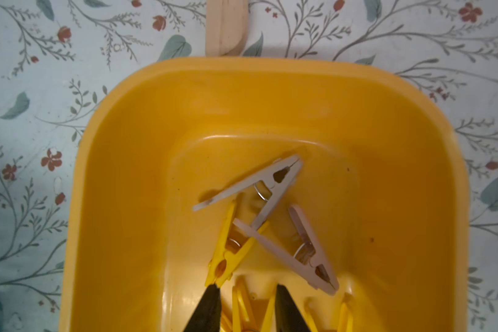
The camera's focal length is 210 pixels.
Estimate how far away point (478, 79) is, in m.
0.147
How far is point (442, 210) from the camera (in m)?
0.086
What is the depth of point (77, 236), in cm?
8.9
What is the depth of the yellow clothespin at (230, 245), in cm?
13.4
